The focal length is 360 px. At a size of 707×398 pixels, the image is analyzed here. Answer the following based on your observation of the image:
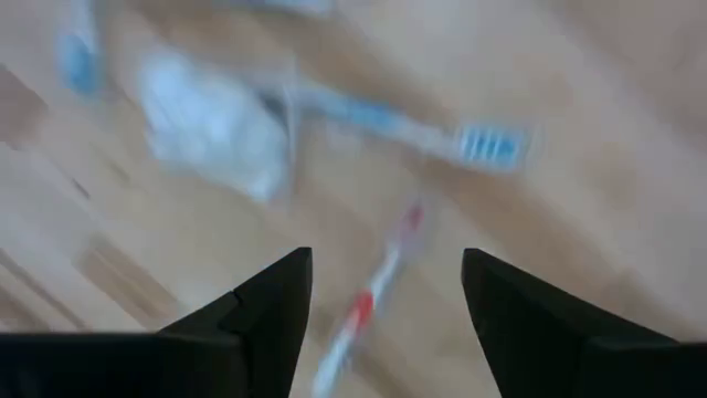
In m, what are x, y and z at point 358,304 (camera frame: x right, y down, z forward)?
(0.003, 0.068, 0.235)

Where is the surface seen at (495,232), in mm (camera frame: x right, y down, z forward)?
(84, 19, 212)

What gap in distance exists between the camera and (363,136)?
21.2 cm

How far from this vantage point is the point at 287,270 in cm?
8.7

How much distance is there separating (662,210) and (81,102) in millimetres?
361

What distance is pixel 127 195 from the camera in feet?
0.803

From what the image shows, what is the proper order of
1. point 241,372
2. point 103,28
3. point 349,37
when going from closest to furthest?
point 241,372, point 349,37, point 103,28

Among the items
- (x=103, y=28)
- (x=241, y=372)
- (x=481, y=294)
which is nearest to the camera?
(x=241, y=372)

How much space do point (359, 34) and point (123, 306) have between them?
0.254m

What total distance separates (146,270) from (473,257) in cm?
24.2

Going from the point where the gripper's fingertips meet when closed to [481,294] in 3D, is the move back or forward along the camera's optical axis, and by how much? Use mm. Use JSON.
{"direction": "back", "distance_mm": 17}

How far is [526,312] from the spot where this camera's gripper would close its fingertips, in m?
0.044

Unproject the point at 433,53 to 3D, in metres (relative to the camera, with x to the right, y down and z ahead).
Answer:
(0.044, -0.081, 0.197)

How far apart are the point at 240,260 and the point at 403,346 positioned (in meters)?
0.123

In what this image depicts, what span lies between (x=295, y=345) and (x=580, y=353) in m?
0.061

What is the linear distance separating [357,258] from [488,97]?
4.80 inches

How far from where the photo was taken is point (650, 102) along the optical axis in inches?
7.35

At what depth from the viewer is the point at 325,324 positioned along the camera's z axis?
0.242 meters

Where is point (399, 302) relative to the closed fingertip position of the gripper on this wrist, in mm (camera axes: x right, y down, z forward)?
(19, 47, 121)

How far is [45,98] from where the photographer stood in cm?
23.9

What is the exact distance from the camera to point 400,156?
0.693ft

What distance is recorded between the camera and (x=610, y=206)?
0.657 ft

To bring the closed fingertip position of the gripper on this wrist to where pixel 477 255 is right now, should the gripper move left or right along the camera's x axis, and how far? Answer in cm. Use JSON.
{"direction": "right", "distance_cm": 2.4}

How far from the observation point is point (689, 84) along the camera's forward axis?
0.182m

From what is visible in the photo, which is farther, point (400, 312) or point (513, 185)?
point (400, 312)

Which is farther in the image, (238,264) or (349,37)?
(238,264)

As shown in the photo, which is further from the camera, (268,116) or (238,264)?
(238,264)
